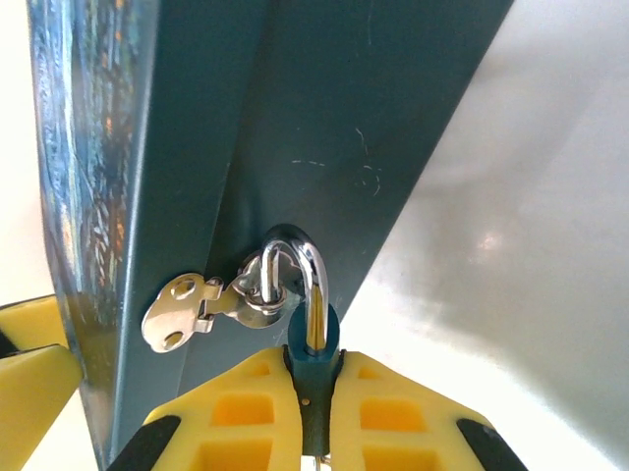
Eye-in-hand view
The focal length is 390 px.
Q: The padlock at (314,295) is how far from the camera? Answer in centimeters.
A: 7.6 centimeters
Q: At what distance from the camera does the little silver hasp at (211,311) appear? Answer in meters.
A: 0.092 meters
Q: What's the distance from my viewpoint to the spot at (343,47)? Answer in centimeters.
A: 7.3 centimeters
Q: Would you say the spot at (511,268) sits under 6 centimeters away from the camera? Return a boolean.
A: false
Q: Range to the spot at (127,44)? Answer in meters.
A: 0.058 meters
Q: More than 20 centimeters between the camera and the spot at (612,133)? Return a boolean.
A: false
